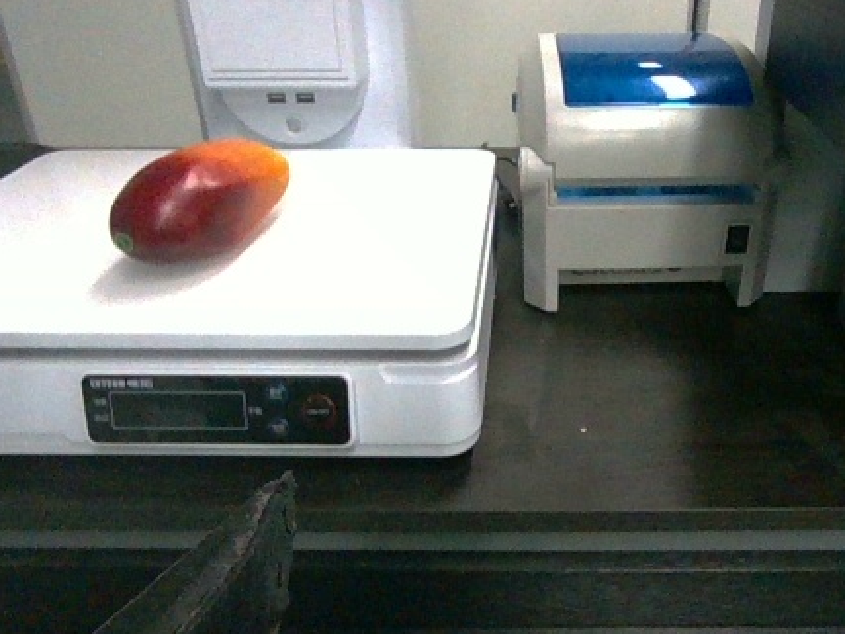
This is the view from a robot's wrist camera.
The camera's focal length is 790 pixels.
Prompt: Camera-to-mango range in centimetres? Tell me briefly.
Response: Looks like 40.3 cm.

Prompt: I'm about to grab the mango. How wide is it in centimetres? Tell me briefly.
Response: My estimate is 6.5 cm.

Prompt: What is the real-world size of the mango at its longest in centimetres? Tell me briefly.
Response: About 9.2 cm, I think.

